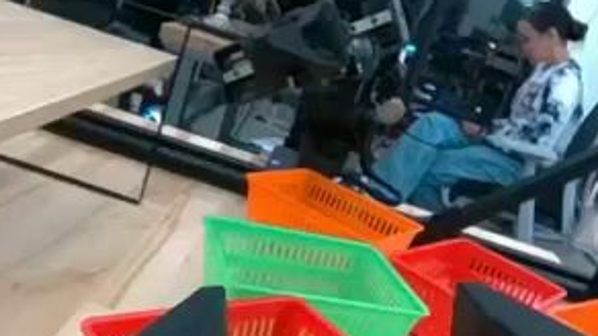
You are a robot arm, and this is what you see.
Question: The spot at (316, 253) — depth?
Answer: 55.9 centimetres

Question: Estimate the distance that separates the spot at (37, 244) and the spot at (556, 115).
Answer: 264.7 centimetres

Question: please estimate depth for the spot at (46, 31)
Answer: 54.5 centimetres

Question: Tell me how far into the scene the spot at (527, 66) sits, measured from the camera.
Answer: 289.2 centimetres

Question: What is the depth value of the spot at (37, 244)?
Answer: 51.6 centimetres

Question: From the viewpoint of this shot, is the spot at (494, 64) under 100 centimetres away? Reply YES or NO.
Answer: NO

